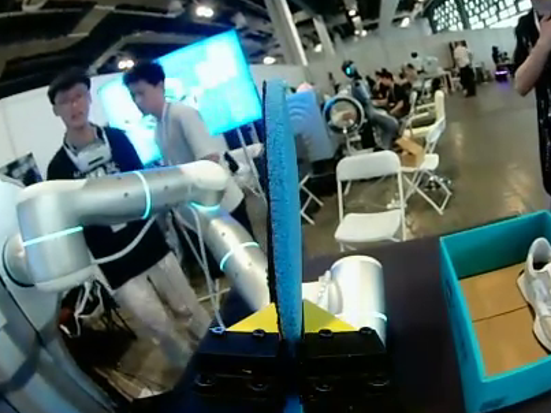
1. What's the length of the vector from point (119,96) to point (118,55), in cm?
475.7 centimetres
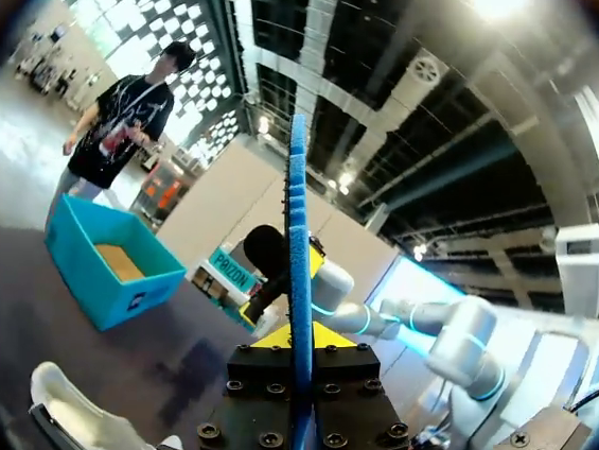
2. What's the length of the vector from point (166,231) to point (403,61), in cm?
458.3 centimetres
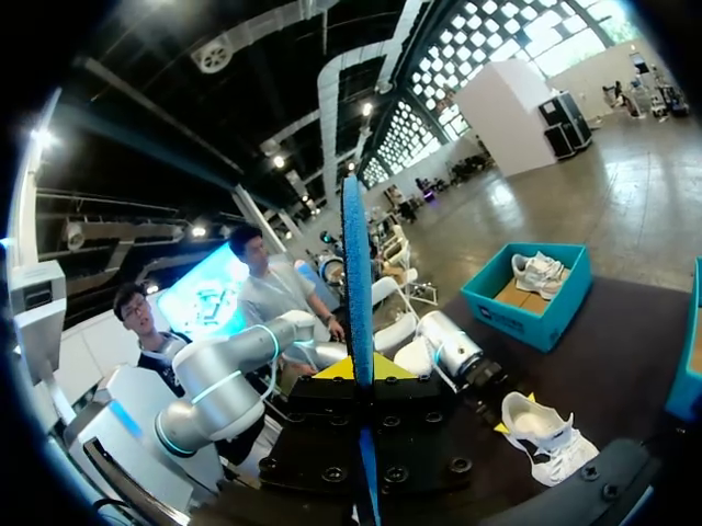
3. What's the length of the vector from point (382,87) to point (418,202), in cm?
407.8 centimetres
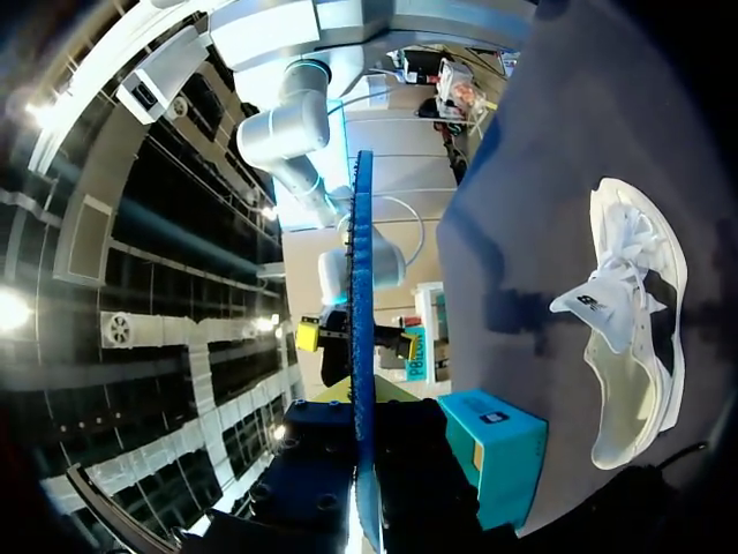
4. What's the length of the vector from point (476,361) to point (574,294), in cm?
62.3 centimetres
